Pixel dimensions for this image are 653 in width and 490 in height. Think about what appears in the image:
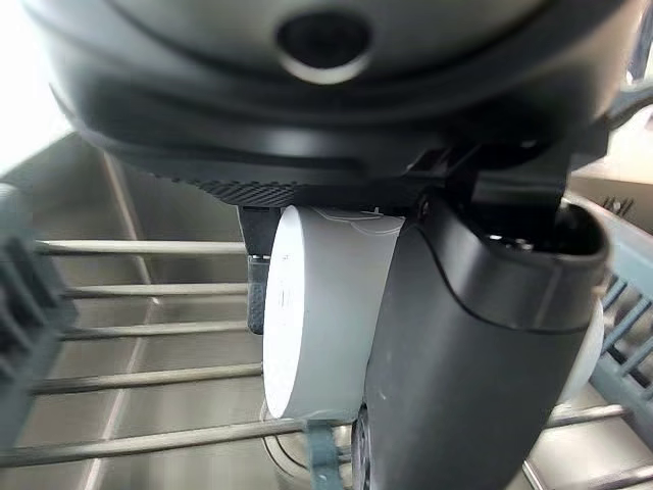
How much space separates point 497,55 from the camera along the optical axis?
0.05m

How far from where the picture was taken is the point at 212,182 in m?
0.07

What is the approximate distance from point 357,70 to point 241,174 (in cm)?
3.1

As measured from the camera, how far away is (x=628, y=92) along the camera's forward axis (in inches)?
10.56

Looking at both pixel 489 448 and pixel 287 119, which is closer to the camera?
pixel 287 119

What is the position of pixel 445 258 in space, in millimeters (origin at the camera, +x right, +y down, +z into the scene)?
(22, 0, 64)

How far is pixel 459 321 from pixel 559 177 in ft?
0.11

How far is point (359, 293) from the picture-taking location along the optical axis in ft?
0.29

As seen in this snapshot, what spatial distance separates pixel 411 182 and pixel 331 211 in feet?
0.09

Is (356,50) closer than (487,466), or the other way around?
(356,50)

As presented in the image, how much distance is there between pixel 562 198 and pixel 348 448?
98 mm

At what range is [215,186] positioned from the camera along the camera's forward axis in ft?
0.26

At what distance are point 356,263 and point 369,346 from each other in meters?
0.03

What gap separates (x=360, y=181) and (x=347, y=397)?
0.07 m

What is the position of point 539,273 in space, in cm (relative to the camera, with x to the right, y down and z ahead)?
(3.6, 0.3, 5.7)

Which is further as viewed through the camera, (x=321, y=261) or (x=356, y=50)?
(x=321, y=261)

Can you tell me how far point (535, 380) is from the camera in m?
0.07

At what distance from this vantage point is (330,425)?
111mm

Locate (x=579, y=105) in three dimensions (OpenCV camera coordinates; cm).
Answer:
(4.0, -2.6, 5.2)

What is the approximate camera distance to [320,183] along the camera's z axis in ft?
0.22

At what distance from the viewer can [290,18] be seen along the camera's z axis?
0.134 feet
